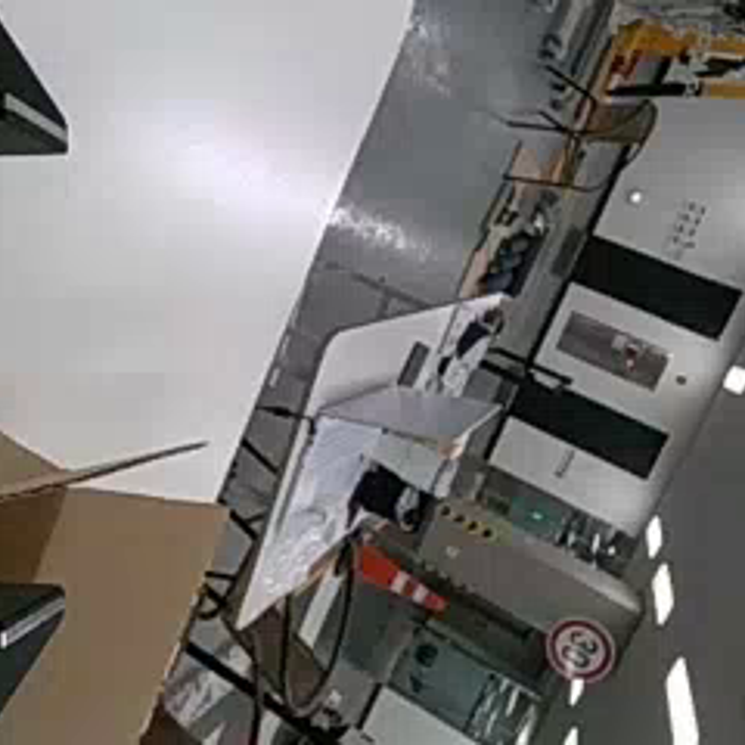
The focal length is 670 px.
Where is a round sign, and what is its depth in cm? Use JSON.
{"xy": [578, 644], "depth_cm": 464.2}
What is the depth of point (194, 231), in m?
0.452
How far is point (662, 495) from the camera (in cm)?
974.1
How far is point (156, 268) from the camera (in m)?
0.436
